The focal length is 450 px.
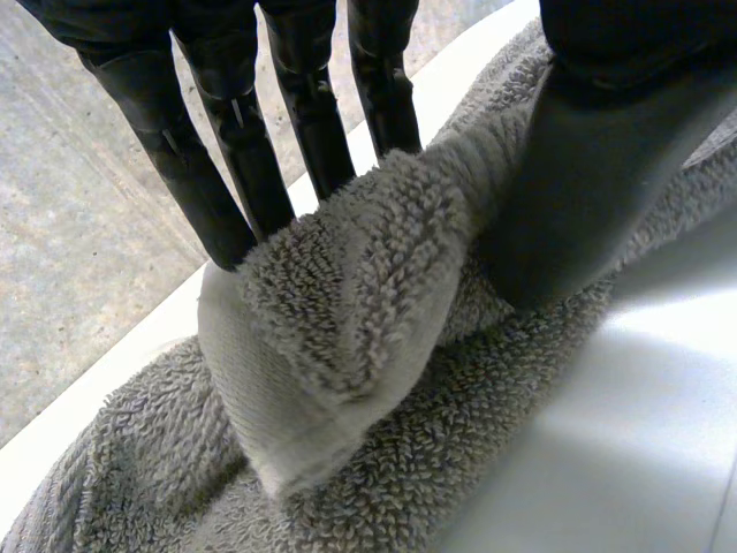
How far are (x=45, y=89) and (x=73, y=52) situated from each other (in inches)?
2.01

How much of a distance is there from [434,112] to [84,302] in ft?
1.451

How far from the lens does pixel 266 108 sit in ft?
1.988

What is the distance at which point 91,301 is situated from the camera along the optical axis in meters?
0.486

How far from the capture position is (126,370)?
1.339 ft

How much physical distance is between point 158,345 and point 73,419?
0.092 metres

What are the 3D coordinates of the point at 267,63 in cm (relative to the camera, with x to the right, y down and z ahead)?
(-13.7, -29.1, 60.4)

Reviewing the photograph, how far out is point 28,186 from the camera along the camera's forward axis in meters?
0.453

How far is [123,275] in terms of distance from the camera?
50.4 centimetres

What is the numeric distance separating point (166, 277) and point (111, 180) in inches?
4.79

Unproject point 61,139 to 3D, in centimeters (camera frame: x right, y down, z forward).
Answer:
(-32.4, -14.8, 47.0)

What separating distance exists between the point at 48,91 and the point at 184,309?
26.8 centimetres

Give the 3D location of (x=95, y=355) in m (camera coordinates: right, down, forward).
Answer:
(-0.297, 0.081, 0.485)

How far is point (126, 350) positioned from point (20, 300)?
0.116 meters

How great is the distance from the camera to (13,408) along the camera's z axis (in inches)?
17.52

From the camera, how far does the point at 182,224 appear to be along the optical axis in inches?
21.33

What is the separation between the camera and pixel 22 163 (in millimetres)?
451

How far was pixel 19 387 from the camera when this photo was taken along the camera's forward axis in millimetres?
448
